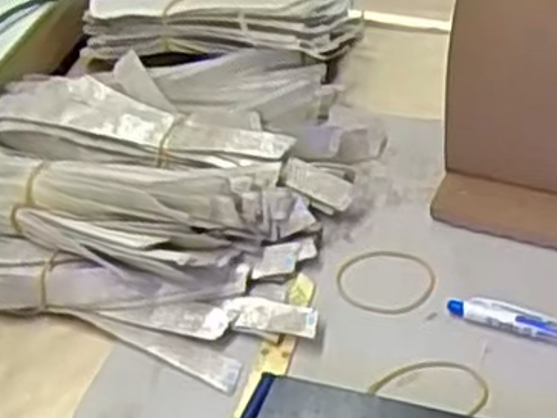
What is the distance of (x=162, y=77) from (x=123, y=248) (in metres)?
0.170

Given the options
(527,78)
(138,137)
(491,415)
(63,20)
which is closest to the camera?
(491,415)

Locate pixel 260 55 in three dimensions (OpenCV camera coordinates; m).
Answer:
(-0.010, -0.097, 0.619)

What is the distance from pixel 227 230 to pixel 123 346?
8.0 centimetres

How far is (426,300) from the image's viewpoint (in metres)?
0.499

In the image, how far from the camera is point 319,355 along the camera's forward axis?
1.612ft

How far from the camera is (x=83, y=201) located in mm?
536

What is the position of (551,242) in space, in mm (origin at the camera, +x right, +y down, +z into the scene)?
(149, 18, 512)

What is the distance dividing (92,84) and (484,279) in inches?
10.60

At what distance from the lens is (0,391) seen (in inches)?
20.15

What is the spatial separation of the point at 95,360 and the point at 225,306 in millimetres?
72

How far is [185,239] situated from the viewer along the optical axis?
20.22 inches

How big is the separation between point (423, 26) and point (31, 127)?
27.4 centimetres

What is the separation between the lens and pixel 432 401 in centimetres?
46.4

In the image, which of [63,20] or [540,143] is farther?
[63,20]

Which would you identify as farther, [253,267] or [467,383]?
[253,267]

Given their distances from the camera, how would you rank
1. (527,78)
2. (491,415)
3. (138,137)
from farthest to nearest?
(138,137) → (527,78) → (491,415)

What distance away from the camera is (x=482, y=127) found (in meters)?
0.528

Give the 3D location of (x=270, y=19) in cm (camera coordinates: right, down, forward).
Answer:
(-0.5, -12.0, 61.7)

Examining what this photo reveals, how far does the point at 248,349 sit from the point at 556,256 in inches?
6.75

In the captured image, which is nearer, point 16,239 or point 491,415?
point 491,415

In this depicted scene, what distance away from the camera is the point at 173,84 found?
24.96 inches

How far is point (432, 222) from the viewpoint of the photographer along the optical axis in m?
0.537
